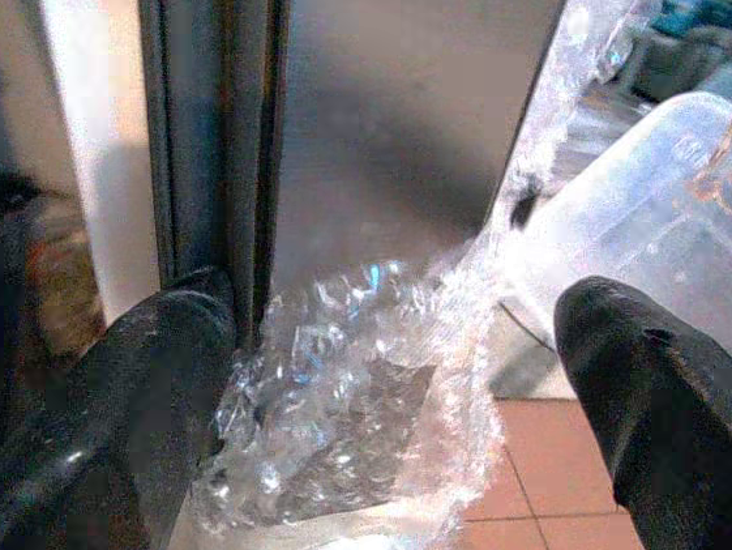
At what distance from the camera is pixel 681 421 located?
68 mm

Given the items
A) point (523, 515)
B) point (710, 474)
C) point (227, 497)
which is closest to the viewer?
point (710, 474)

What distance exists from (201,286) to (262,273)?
0.01m

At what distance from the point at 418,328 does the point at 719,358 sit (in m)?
0.07

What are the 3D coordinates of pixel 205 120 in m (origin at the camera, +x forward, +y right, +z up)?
(0.092, -0.027, 0.026)

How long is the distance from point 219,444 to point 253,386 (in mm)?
14

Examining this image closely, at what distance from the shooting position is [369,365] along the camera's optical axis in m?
0.12

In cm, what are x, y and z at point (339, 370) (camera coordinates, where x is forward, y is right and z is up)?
(11.8, -0.6, -2.1)

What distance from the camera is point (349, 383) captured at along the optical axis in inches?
4.66

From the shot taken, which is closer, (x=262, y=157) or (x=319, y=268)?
(x=262, y=157)

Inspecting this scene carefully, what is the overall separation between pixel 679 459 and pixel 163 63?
9.7cm

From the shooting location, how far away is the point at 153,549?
7.2 centimetres

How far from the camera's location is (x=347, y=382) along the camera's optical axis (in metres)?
0.12

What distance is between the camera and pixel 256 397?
10.8 cm

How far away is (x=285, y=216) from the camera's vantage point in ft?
0.33

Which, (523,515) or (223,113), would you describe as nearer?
(223,113)

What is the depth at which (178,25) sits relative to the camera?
0.263 feet

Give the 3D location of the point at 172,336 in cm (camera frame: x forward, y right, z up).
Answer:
(7.7, -2.8, -0.9)

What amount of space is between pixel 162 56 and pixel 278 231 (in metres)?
0.04

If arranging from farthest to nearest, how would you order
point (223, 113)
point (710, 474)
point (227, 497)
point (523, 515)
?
point (523, 515)
point (227, 497)
point (223, 113)
point (710, 474)

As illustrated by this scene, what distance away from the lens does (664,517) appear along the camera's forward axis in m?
0.07

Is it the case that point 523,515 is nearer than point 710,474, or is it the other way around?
point 710,474
